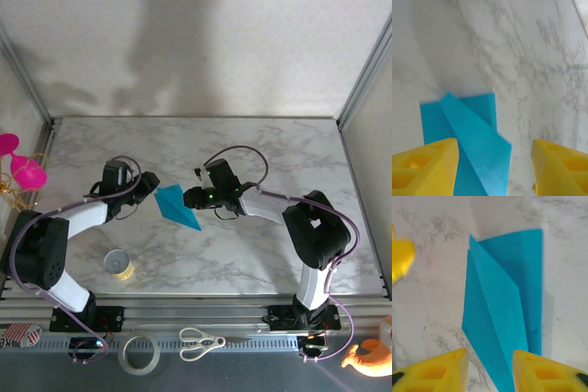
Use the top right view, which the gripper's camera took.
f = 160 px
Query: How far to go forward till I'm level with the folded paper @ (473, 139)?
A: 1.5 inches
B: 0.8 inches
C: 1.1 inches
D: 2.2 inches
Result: D
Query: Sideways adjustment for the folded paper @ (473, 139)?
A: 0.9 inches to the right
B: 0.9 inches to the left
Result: B
